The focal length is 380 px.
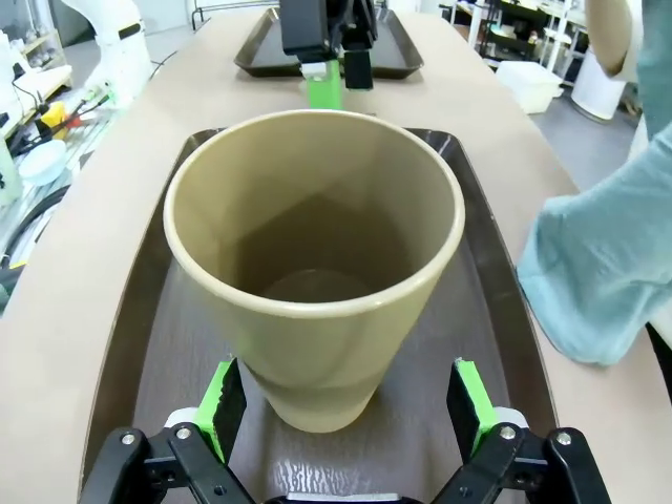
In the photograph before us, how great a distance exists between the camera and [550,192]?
14.34 inches

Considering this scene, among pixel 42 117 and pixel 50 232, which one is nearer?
pixel 50 232

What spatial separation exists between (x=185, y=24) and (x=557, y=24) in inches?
146.41

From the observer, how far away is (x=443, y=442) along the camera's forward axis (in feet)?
0.684

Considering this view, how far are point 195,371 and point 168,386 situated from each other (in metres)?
0.022

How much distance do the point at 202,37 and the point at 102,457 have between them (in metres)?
0.830

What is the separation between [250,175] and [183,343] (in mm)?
167

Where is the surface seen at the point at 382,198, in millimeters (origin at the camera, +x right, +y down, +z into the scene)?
(15, -22, 135)

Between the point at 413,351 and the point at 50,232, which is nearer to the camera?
the point at 413,351

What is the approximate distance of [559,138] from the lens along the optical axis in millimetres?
2130

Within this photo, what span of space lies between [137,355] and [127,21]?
77.3 cm

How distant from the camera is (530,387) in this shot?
0.216m

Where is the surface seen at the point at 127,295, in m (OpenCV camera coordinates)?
(-0.152, 0.024, 0.241)

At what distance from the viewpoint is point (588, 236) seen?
0.228 metres

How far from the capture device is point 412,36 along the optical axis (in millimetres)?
671

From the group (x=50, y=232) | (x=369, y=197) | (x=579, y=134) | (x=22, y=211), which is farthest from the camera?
(x=579, y=134)

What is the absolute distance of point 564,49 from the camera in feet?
7.838

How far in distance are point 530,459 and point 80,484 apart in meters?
0.261

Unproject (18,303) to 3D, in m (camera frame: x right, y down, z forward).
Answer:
(-0.300, 0.040, 0.261)

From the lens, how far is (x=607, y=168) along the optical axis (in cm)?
195.7

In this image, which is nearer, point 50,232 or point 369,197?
point 369,197

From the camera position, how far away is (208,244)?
118 millimetres

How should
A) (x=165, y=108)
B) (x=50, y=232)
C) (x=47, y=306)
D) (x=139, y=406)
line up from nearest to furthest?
1. (x=139, y=406)
2. (x=47, y=306)
3. (x=50, y=232)
4. (x=165, y=108)
